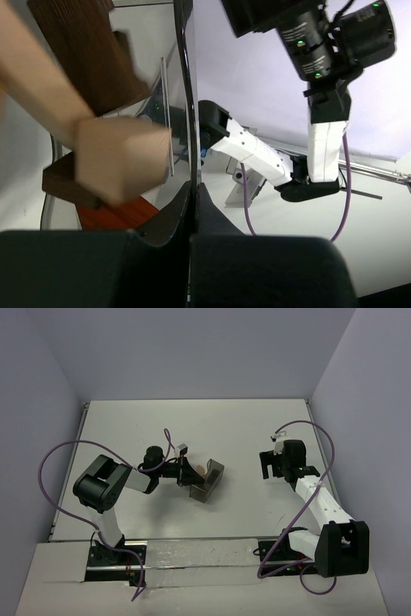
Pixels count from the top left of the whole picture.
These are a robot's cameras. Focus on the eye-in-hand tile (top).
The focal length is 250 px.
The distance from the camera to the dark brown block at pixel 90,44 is 133 millimeters.
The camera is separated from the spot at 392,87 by 692 millimeters.
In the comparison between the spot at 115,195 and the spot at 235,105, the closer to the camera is the spot at 115,195.
